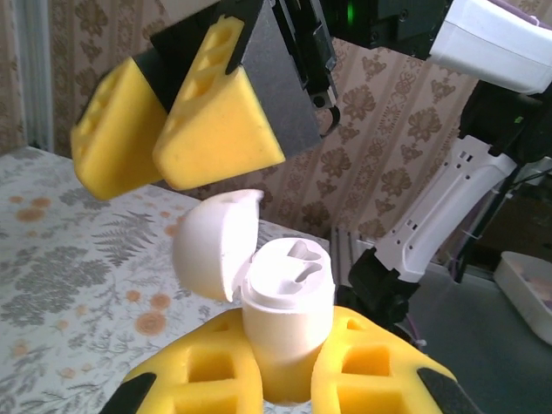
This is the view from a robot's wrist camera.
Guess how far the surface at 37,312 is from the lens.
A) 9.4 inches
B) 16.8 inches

B)

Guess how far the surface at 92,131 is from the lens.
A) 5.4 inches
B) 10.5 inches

A)

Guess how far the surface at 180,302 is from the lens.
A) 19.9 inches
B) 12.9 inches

A)

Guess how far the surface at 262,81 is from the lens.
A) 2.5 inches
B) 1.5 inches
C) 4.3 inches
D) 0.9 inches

C)

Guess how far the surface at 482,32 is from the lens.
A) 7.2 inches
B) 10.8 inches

B)

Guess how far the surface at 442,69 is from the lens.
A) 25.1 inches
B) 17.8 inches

A)

